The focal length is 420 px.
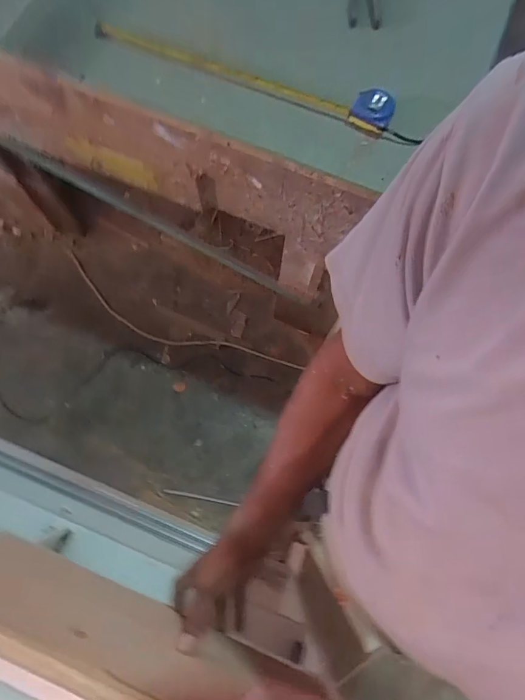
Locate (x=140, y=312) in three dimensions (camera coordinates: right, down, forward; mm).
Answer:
(-453, -139, 1570)

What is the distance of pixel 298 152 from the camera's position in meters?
0.887

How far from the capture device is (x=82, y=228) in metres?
1.634

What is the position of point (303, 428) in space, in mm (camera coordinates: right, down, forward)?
(43, 83, 445)

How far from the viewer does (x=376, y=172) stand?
2.268 feet

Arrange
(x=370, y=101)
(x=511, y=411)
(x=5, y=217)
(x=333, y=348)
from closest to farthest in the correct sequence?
(x=511, y=411), (x=333, y=348), (x=370, y=101), (x=5, y=217)

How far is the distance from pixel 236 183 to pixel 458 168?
698 millimetres

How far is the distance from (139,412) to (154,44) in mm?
1031

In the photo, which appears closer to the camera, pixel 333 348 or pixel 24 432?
pixel 333 348

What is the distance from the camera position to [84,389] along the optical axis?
57.17 inches

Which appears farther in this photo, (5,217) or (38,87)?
(5,217)

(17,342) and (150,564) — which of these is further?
(17,342)

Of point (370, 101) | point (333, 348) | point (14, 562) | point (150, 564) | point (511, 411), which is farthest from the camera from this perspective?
point (150, 564)

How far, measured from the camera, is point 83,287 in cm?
158.7

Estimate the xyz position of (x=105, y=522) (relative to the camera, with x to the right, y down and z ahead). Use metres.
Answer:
(-0.443, 0.487, 1.189)

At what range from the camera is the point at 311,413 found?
1.437ft

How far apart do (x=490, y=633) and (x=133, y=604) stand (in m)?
0.414

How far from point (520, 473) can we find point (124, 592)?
1.689 feet

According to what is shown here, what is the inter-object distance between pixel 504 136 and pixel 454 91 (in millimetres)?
908

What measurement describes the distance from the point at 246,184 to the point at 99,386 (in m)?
0.950

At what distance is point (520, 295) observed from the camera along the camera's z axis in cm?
19.0

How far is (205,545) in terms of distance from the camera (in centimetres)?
120.2

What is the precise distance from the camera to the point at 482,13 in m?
0.789
